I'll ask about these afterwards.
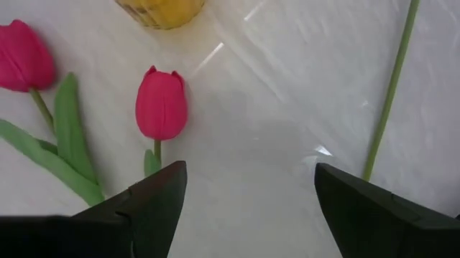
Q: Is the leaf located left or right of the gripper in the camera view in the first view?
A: Left
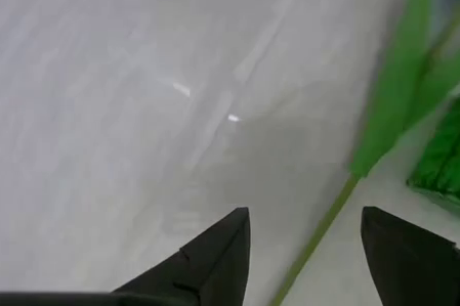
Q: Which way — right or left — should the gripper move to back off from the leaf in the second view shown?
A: Left
